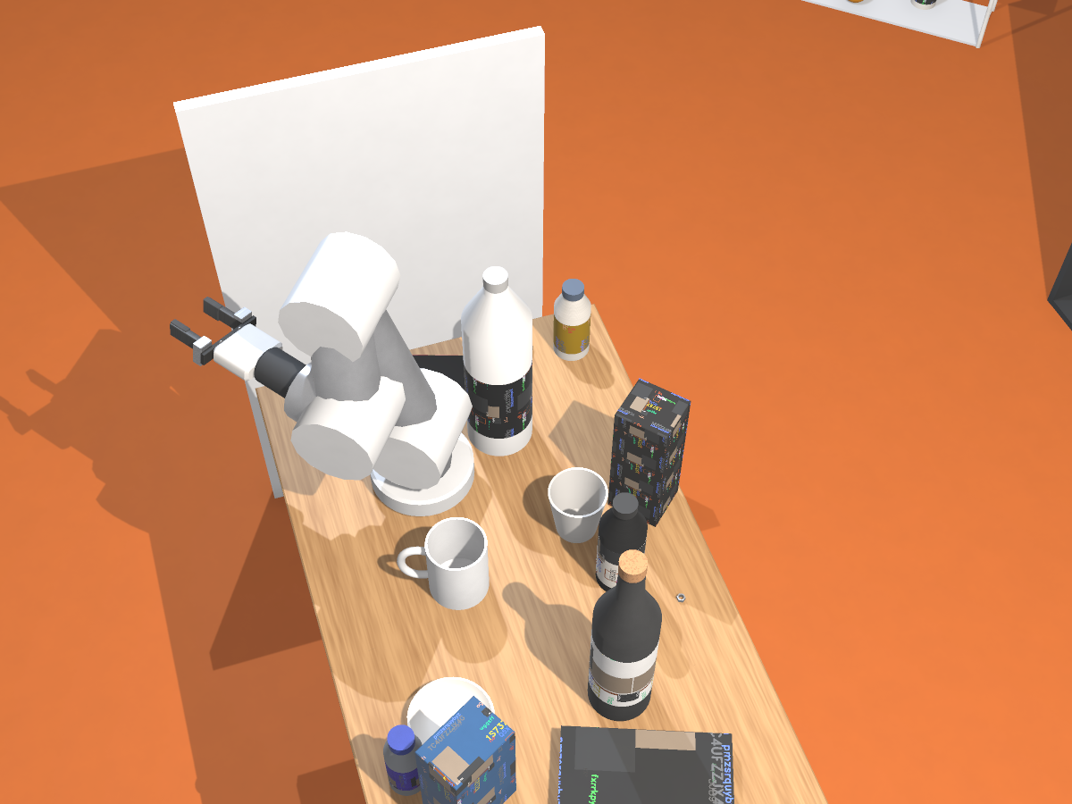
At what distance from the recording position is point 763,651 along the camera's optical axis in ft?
8.173

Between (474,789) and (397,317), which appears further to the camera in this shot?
(397,317)

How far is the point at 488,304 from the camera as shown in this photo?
1.731m

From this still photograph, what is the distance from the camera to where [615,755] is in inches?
64.99

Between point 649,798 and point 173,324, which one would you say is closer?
point 649,798

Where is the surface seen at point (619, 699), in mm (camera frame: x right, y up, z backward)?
(96, -341, -1659)

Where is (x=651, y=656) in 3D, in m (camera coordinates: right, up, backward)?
(0.128, -0.282, -1.601)

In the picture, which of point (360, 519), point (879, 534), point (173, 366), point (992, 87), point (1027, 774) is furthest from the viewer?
point (992, 87)

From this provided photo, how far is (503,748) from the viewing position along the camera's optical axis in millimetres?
1528

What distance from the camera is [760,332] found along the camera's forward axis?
9.594 ft

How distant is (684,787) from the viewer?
5.340 feet

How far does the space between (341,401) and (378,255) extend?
6.88 inches

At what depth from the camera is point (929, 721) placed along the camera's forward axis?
95.03 inches

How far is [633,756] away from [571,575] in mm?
264

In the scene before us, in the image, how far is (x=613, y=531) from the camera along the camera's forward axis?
171.2 centimetres

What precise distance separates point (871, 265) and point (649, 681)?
161.2 cm

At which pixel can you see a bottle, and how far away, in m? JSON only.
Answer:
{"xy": [402, 760], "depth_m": 1.583}

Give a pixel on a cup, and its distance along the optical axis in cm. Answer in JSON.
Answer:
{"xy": [577, 500], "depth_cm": 187.0}

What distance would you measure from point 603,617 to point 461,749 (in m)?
0.205
